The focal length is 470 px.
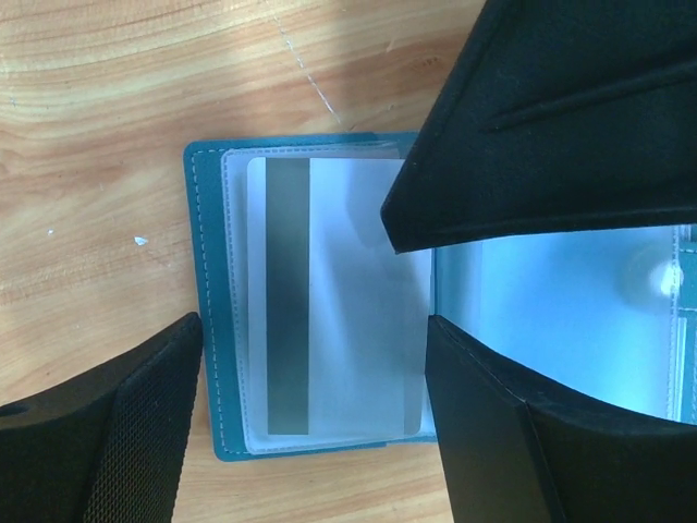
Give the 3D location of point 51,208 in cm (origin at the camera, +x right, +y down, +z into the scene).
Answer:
(-9.4, -1.7, 14.2)

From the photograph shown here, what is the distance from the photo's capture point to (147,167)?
0.469ft

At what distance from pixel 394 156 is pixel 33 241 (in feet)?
0.38

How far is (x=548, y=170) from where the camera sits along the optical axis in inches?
3.70

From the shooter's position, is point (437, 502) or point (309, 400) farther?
point (437, 502)

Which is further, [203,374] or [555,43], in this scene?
[203,374]

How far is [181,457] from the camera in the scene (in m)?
0.12

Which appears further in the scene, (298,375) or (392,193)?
(298,375)

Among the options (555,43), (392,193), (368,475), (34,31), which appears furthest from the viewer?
(368,475)

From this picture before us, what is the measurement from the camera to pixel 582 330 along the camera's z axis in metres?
0.15

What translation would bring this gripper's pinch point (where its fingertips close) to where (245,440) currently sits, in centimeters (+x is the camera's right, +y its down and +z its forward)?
(-2.4, 3.8, 0.0)

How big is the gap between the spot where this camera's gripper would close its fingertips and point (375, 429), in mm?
38

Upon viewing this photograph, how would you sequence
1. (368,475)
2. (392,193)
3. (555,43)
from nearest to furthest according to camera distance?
(555,43) < (392,193) < (368,475)

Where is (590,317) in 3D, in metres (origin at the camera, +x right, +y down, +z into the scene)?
(0.074, 0.017, 0.147)

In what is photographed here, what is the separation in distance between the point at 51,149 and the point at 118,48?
37mm

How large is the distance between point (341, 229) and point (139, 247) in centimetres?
6.5

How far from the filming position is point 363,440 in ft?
0.50

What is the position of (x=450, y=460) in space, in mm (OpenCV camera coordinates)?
(28, 54, 129)

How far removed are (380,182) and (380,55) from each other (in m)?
0.04

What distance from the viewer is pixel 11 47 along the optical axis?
0.13 meters

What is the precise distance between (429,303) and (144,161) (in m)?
0.10

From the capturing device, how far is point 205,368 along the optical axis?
0.15 meters

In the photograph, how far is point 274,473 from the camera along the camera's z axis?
0.530 ft

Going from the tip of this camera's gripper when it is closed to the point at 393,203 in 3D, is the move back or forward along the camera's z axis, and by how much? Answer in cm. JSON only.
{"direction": "back", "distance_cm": 3.7}

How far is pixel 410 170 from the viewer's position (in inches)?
4.16

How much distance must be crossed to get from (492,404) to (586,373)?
0.07 metres

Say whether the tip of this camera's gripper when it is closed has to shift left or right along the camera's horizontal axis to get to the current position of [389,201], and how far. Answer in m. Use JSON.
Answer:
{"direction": "right", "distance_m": 0.019}
